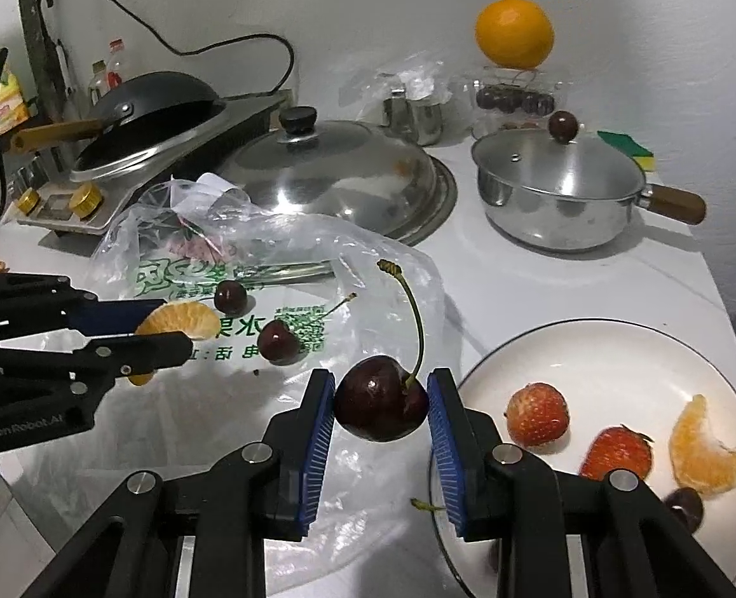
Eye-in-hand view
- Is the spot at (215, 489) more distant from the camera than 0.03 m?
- Yep
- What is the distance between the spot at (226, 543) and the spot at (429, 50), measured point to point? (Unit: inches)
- Roughly 25.1 in in a straight line.
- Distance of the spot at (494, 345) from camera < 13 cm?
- Nope
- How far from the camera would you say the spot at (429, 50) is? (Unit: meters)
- The camera is 0.514 m from the spot at (429, 50).
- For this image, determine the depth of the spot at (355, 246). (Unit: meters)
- 0.245 m from the camera.
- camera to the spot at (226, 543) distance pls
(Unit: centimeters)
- The depth is 5.5 cm.
